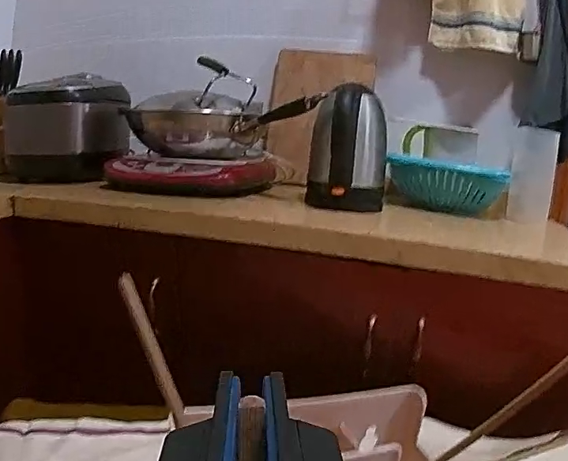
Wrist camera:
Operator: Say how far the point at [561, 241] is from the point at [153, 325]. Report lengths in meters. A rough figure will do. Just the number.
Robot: 0.77
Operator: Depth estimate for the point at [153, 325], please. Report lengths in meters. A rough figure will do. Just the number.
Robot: 0.80
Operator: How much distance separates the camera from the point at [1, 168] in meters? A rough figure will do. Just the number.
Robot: 1.04
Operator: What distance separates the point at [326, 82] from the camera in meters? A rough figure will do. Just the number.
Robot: 1.19
